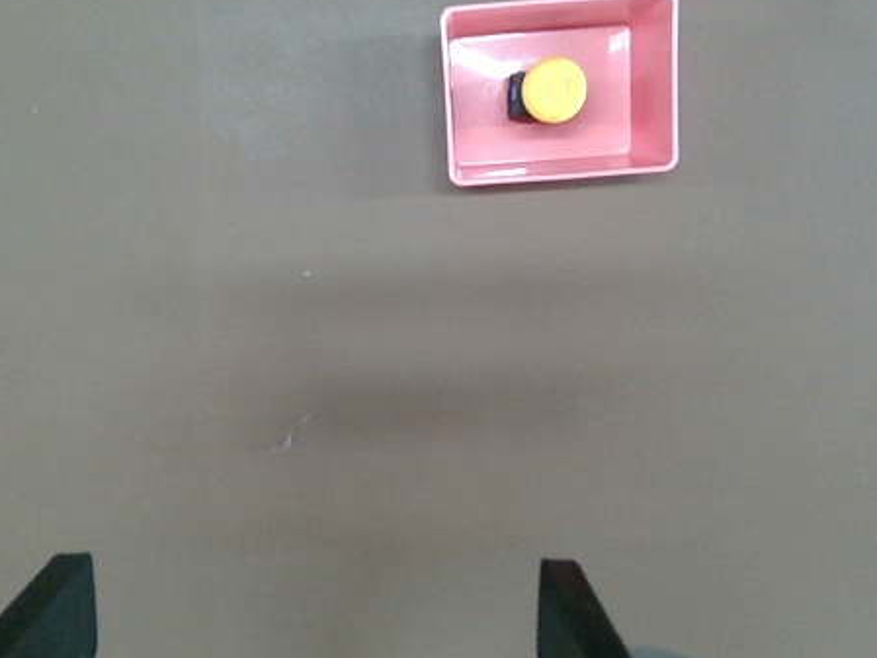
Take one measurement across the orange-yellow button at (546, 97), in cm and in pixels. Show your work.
True size ≈ 3.8 cm
Edge pixels: (546, 59), (546, 123)
Size in the image = 123 - 59 = 64 px
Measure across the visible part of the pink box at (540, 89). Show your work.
True size ≈ 15.4 cm
Edge pixels: (445, 96), (676, 81)
Size in the image = √((676 - 445)² + (96 - 81)²) = 231 px
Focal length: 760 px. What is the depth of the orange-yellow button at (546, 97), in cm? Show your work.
Distance = focal length × true size / size in the image = 760 × 3.8 / 64 = 45.1 cm
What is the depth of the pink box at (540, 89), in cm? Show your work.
Distance = focal length × true size / size in the image = 760 × 15.4 / 231 = 50.7 cm
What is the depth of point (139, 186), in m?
0.555
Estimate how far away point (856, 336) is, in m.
0.565
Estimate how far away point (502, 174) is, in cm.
51.6
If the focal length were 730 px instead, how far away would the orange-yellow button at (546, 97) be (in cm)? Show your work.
Distance = focal length × true size / size in the image = 730 × 3.8 / 64 = 43.3 cm
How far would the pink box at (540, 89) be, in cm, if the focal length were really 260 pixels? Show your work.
Distance = focal length × true size / size in the image = 260 × 15.4 / 231 = 17.3 cm
